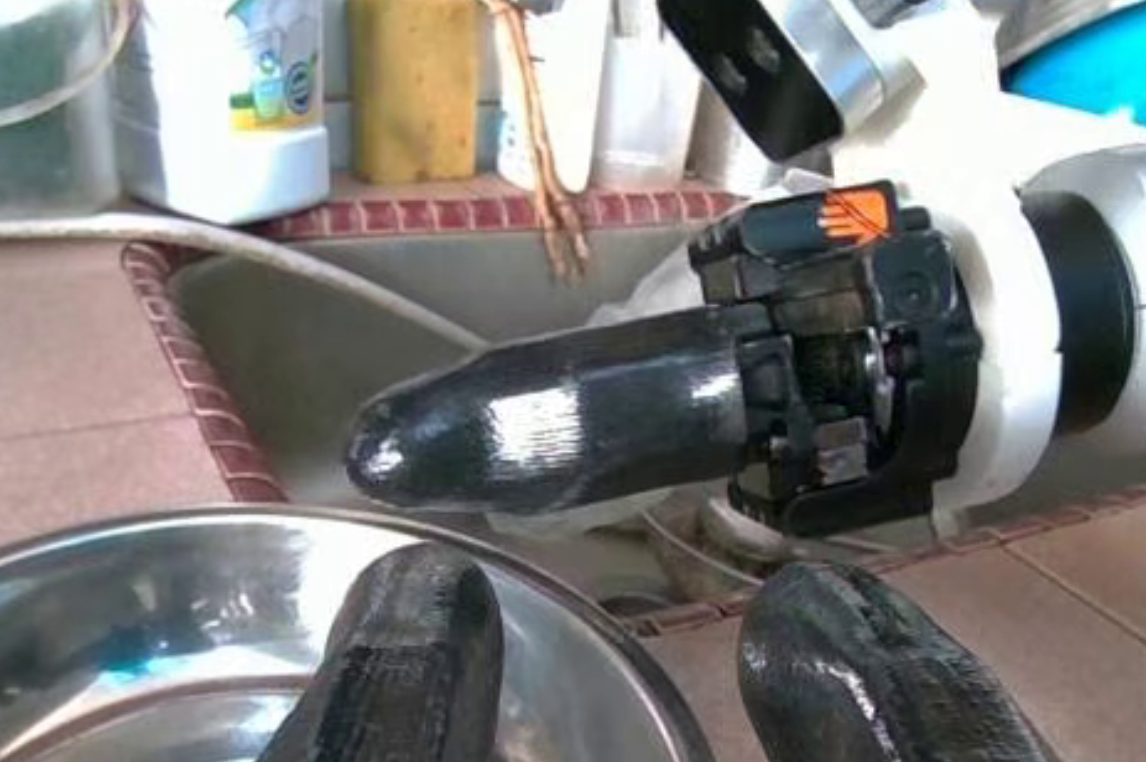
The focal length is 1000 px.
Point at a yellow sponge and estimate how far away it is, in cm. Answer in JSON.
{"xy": [414, 40], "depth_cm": 49.6}
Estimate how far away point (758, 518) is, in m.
0.185
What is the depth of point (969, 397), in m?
0.169
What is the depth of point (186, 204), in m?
0.429
